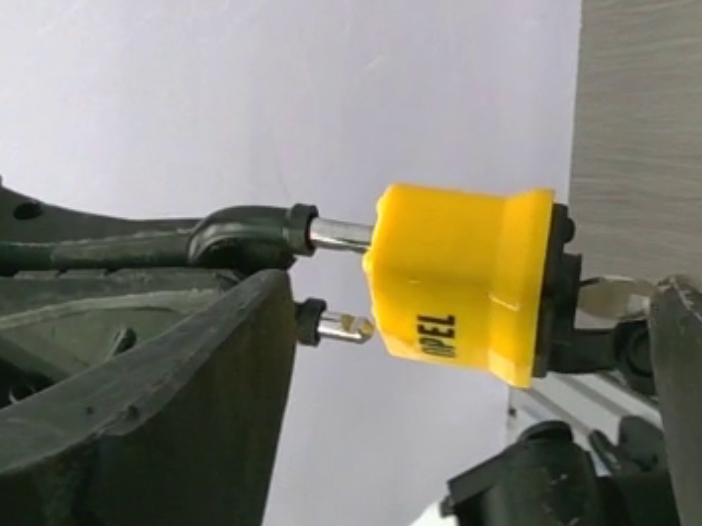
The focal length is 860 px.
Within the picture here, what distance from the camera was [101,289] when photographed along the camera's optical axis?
0.20 metres

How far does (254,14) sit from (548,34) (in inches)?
10.03

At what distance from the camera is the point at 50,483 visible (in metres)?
0.07

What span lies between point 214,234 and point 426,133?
0.56 metres

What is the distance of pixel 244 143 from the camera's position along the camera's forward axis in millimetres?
700

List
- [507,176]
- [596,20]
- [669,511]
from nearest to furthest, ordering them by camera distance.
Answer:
[669,511], [596,20], [507,176]

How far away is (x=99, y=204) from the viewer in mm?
686

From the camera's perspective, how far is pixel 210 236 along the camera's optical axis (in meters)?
0.19

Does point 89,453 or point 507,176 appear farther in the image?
point 507,176

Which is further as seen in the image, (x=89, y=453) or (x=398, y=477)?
(x=398, y=477)

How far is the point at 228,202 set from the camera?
27.72 inches

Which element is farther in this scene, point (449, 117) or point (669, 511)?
point (449, 117)

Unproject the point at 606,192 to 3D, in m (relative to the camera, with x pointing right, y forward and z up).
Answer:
(0.188, 0.609, 0.052)

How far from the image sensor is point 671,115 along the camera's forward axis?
523mm

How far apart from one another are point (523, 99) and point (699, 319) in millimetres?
647

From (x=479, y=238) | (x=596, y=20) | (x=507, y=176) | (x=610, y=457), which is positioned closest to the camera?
(x=479, y=238)

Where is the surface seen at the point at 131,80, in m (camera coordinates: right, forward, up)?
(-0.164, 0.677, 0.140)

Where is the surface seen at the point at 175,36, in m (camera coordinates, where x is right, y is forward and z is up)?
(-0.133, 0.678, 0.175)

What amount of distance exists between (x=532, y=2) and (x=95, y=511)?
71.7 centimetres

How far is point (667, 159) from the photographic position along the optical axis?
0.53 meters

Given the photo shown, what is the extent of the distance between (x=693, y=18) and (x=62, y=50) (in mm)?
455

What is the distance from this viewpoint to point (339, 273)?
73.1cm

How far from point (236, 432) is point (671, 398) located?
2.61 inches
